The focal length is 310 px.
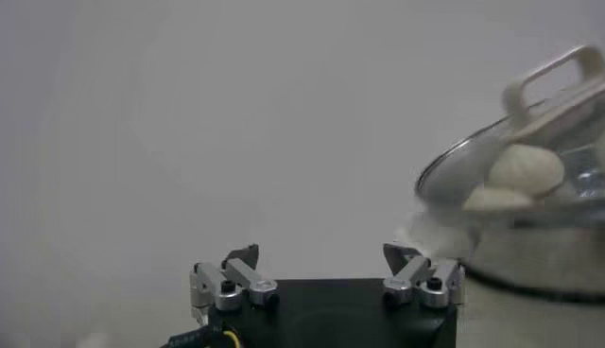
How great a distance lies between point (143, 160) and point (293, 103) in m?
0.298

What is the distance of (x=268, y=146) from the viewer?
1.948 ft

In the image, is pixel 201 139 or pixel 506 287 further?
pixel 201 139

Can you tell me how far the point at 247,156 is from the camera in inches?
23.28

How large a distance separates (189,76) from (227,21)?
12.2 centimetres

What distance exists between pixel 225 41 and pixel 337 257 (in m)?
0.466

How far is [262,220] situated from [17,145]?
1.475ft

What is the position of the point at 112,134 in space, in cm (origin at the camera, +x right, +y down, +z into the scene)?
(-35.1, -7.6, 55.9)

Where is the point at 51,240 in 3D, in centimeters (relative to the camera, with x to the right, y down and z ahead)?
(-46.6, 11.7, 56.3)

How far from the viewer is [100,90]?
0.550 m

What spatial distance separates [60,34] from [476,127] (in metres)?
0.799

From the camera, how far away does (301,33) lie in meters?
0.583

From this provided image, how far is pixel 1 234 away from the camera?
55.2 cm

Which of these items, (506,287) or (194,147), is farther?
(194,147)

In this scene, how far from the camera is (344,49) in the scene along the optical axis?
0.592 m

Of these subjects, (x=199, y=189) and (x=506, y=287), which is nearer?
(x=506, y=287)

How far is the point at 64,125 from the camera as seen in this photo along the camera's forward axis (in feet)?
1.796

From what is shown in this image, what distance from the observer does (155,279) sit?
0.588 metres

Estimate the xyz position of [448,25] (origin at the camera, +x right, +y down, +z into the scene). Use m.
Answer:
(0.285, -0.302, 0.614)

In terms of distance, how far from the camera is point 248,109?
582 millimetres

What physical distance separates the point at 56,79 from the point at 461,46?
76.3 centimetres
